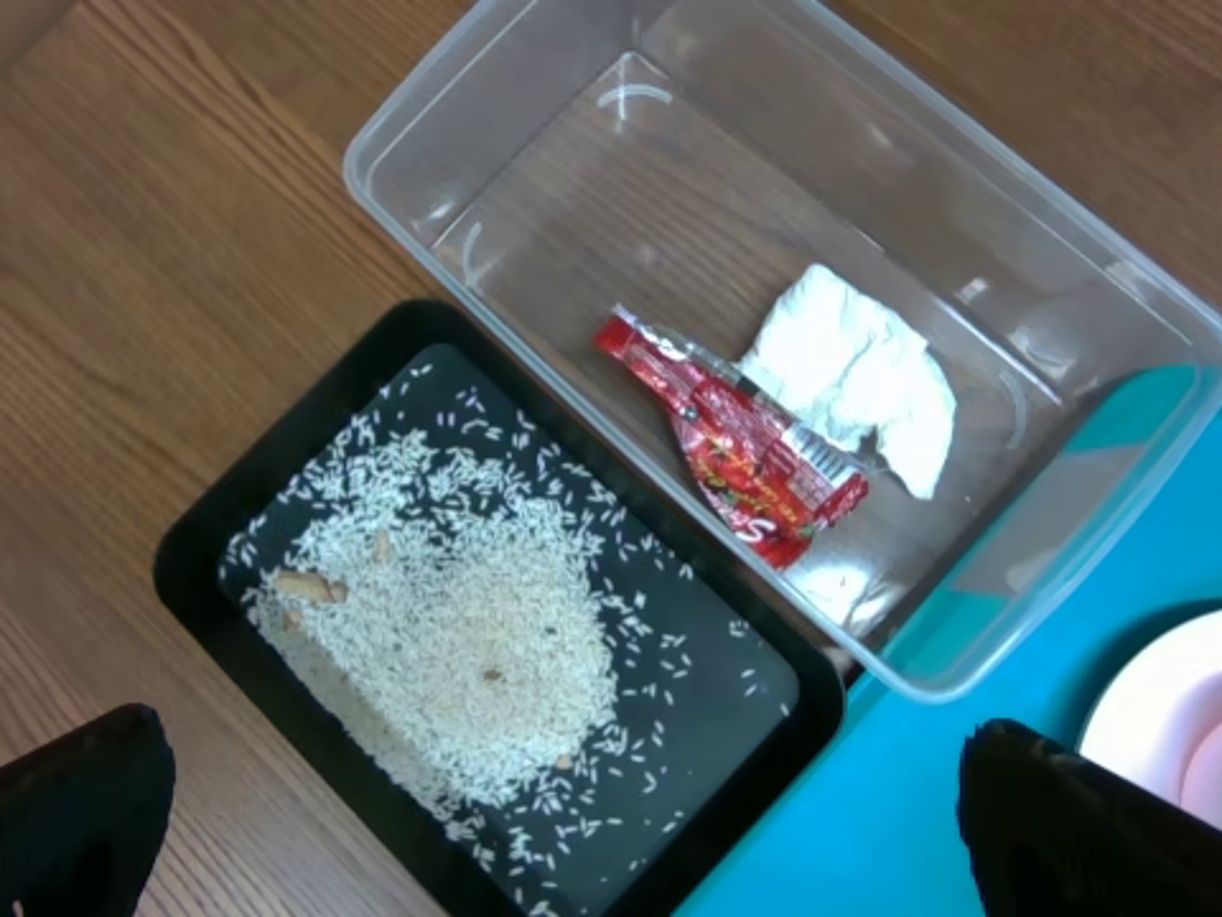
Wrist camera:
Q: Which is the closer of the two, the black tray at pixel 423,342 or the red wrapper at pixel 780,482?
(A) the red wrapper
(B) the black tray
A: (A)
